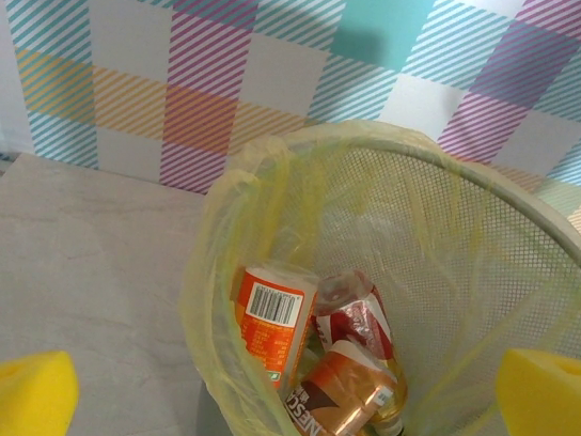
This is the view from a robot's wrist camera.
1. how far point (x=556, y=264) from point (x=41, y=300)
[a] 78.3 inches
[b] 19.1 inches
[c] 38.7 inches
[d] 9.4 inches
b
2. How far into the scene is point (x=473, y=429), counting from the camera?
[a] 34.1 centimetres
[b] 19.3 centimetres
a
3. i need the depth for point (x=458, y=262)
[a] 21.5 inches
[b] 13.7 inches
b
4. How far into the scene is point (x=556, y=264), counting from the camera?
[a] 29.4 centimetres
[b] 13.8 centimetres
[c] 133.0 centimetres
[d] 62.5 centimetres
a
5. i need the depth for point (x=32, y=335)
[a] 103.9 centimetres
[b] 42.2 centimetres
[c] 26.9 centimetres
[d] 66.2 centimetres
b
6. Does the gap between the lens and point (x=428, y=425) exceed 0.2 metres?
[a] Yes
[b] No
a
